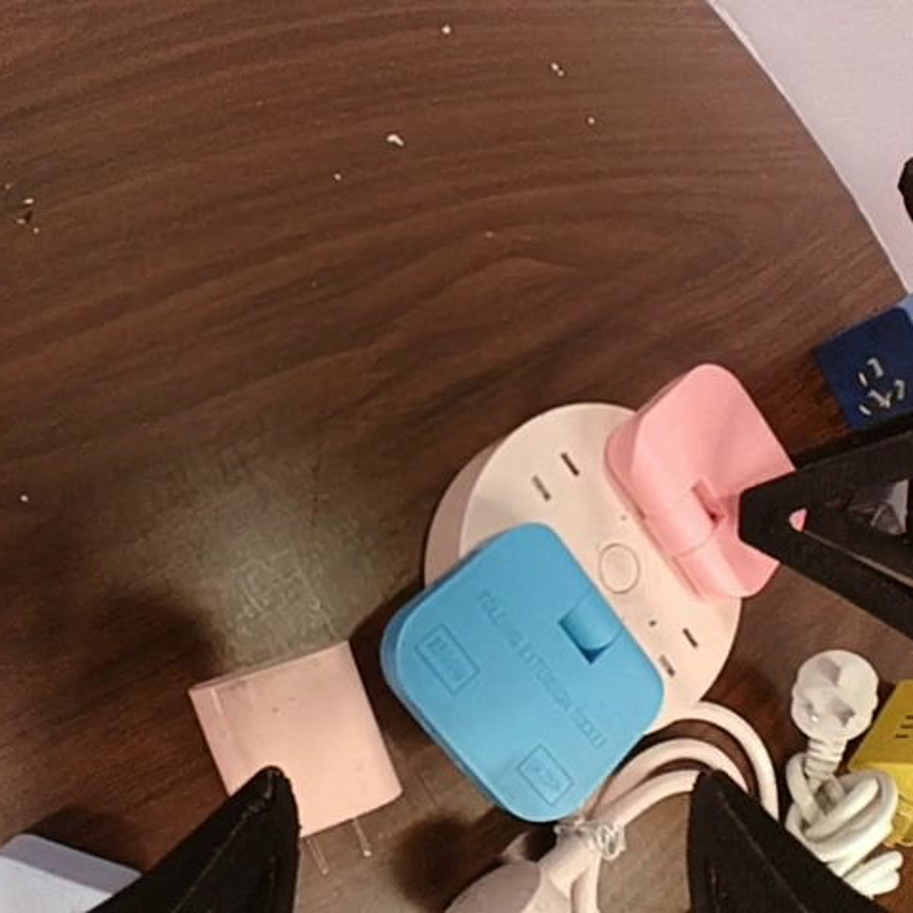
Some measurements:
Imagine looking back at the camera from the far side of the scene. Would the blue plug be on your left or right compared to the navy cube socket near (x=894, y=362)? Right
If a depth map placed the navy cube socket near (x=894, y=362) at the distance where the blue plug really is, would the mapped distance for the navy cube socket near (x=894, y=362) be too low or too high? Too low
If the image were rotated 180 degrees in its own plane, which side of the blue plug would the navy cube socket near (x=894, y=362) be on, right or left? Left
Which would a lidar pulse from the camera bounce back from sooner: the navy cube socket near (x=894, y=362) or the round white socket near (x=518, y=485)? The round white socket
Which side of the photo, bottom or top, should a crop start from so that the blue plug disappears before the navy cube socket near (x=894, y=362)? Bottom
